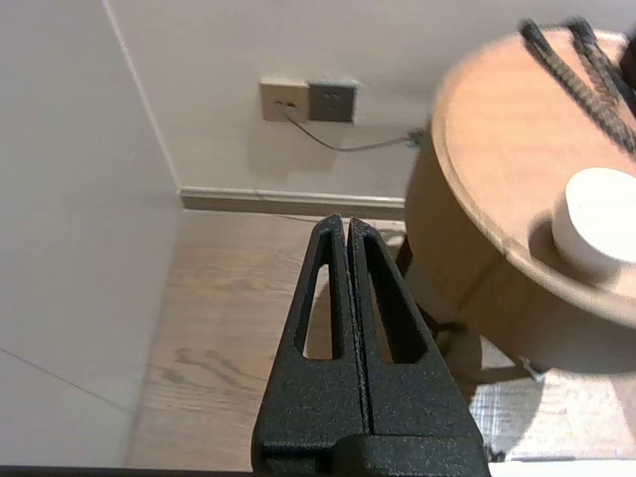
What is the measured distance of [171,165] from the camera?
41.24 inches

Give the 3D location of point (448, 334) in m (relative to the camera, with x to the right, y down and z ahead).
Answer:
(0.310, 0.228, 1.025)

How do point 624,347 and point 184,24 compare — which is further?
point 184,24

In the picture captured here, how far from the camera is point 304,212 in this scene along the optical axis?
1189 mm

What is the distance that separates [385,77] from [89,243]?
587 millimetres

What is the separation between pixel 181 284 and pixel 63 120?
559 mm

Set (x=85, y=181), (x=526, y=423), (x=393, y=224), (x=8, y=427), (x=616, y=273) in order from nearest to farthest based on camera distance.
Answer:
(x=616, y=273) < (x=8, y=427) < (x=85, y=181) < (x=526, y=423) < (x=393, y=224)

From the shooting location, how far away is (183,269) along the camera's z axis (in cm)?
111.0

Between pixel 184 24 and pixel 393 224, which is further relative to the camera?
pixel 393 224

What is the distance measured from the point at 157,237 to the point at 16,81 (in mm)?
519

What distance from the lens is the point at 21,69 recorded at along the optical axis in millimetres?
518

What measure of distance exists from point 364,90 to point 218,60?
0.906 ft

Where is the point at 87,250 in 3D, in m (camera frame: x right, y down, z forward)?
(-0.370, 0.020, 0.690)

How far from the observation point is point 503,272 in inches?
15.49

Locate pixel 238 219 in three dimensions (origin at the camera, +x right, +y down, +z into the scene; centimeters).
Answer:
(-21.7, -5.2, 119.6)

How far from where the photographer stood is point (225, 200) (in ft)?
3.83

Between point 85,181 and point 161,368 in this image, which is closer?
point 85,181

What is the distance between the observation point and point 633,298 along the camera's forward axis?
35.2 cm

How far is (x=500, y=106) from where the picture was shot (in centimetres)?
47.2

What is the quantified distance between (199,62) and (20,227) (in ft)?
1.42

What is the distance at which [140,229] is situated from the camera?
89.4 centimetres

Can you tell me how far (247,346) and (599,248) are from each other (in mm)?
808

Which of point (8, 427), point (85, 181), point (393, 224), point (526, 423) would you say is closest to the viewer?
point (8, 427)
